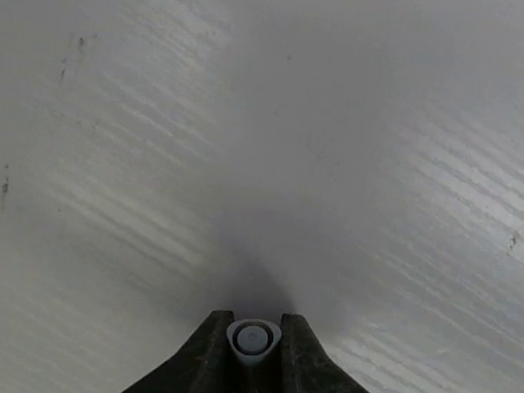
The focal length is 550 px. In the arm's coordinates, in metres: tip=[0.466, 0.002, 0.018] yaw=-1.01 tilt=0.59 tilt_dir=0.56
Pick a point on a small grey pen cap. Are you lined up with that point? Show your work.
Small grey pen cap: pixel (254, 337)
Spot straight below the gripper: (258, 322)
Offset right in the picture ≈ 0.000 m
Offset up in the picture ≈ 0.007 m (measured parallel to the ground, though from here the point appears below the landing spot)
Picture right, in the arm's axes = (cos(yaw), sin(yaw)) = (cos(-1.01), sin(-1.01)) = (0.532, -0.847)
Picture up, in the arm's axes = (-sin(yaw), cos(yaw)) = (0.847, 0.532)
Move = offset right × picture right + offset up × picture up = 0.000 × (0.532, -0.847) + 0.007 × (0.847, 0.532) = (0.006, 0.004) m
Goal = tip + move = (0.466, 0.002) + (0.006, 0.004) = (0.472, 0.006) m
Distance to move = √(0.006² + 0.004²) = 0.007 m
Lined up (within 0.02 m)? 0.007 < 0.02, so yes
